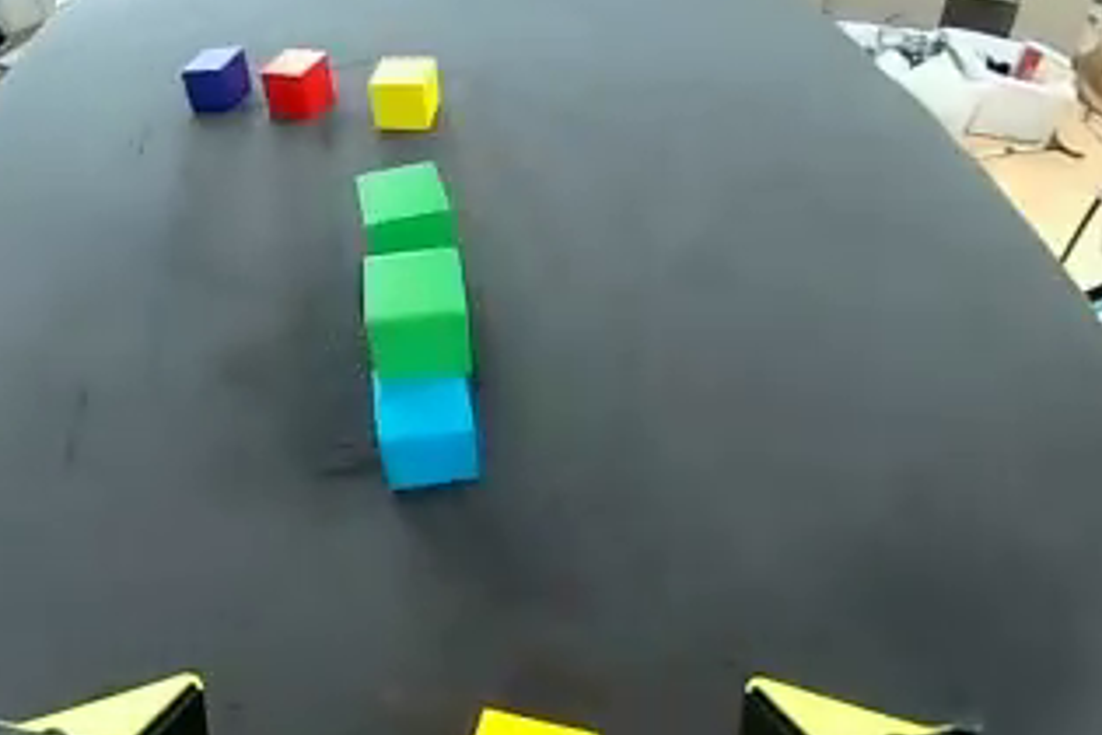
Determine whether the blue cube at (425, 414) is wider than 1.5 cm.
Yes.
Quick one: depth of the blue cube at (425, 414)? A rough figure will do.
23 cm or so.
Please tell me the depth of the small green cube at (404, 197) as seen from the camera. A rough figure will do.
That's 25 cm.
